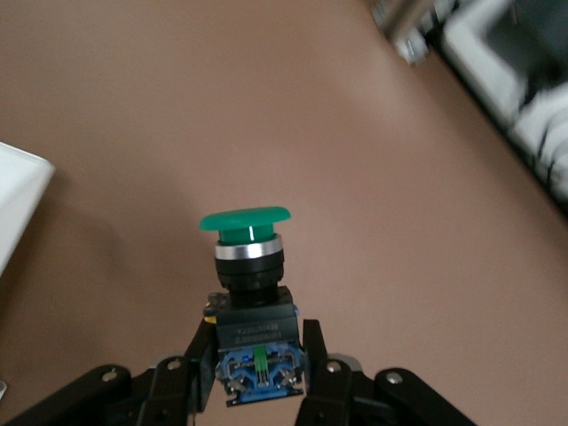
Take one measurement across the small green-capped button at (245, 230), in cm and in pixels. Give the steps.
Physical size ≈ 1.4 cm
Endpoints: (244, 210), (247, 243)
Apparent size = sqrt((247 - 244)^2 + (243 - 210)^2) = 33 px
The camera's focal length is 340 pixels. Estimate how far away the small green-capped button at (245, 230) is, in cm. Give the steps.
Distance from the camera = focal length * physical size / apparent size = 340 * 1.4 / 33 = 14.4 cm
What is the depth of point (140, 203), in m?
0.364
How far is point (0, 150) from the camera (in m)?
0.289
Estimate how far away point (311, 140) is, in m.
0.392
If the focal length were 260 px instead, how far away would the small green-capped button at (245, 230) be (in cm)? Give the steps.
Distance from the camera = focal length * physical size / apparent size = 260 * 1.4 / 33 = 11.0 cm
